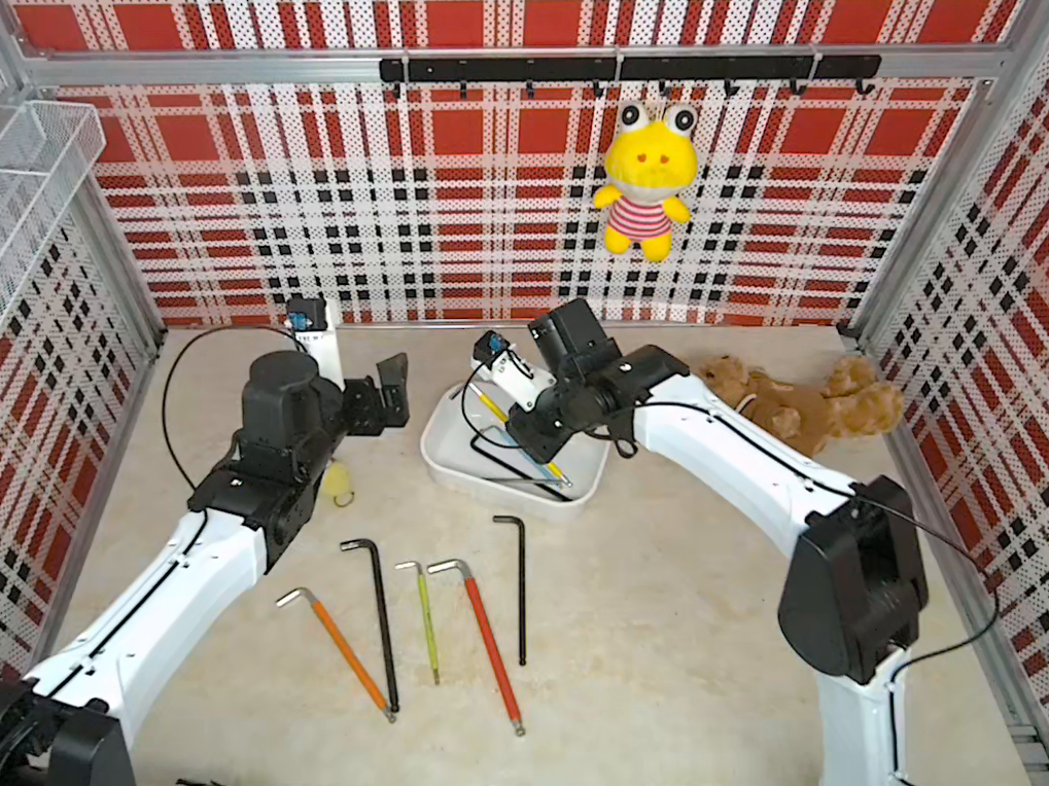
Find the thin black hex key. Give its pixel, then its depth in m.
(521, 644), 0.904 m
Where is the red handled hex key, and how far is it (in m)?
(487, 631), 0.910 m
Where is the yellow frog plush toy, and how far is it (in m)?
(652, 156), 0.931 m
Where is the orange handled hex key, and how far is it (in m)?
(334, 632), 0.917 m
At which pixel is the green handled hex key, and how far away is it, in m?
(400, 565), 0.970 m
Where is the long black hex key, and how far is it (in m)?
(390, 678), 0.875 m
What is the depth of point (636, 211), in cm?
100.6
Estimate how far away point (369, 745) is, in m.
0.837
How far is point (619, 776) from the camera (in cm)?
81.5
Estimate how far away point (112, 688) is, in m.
0.442
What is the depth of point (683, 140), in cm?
93.8
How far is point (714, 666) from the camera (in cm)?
90.5
